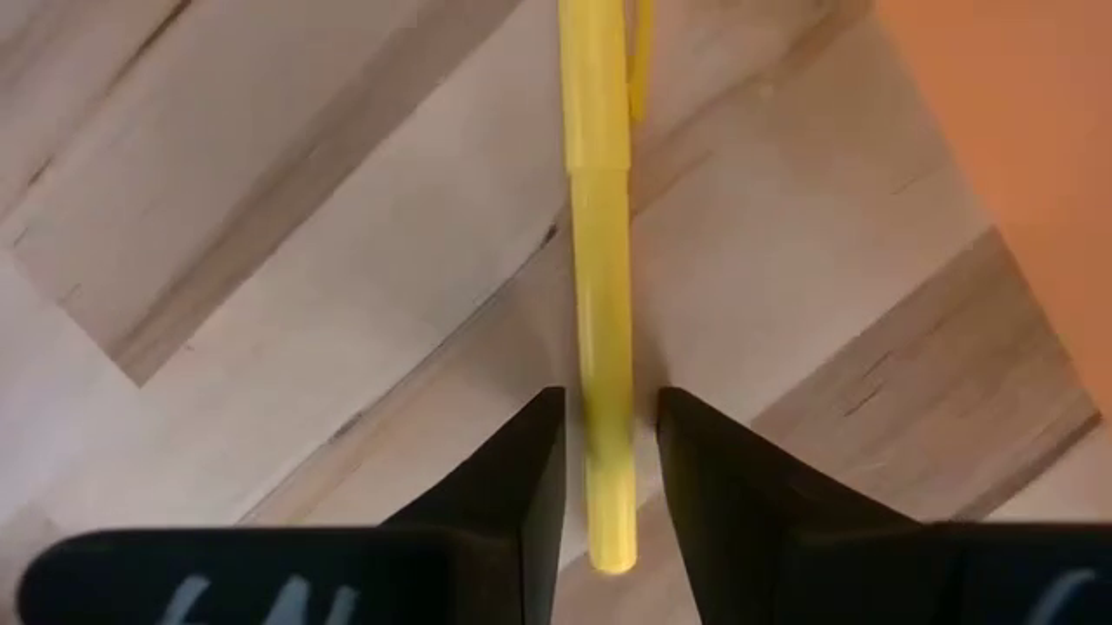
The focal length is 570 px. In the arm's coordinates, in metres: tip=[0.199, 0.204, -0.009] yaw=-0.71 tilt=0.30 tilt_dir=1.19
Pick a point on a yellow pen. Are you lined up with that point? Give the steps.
Yellow pen: pixel (603, 370)
Spot straight below the gripper: (623, 409)
Gap right in the image ≈ -0.004 m
Gap up in the image ≈ 0.007 m
Image right, in the arm's axes = (cos(yaw), sin(yaw)) = (cos(-0.71), sin(-0.71)) = (0.758, -0.652)
Image up, in the arm's axes = (-sin(yaw), cos(yaw)) = (0.652, 0.758)
Move = gap right · image right + gap up · image up = -0.004 · (0.758, -0.652) + 0.007 · (0.652, 0.758) = (0.002, 0.008) m
New position = tip + move = (0.199, 0.204) + (0.002, 0.008) = (0.201, 0.212) m
Distance to move = √(0.002² + 0.008²) = 0.008 m
Lined up (within 0.02 m)? 0.008 < 0.02, so yes
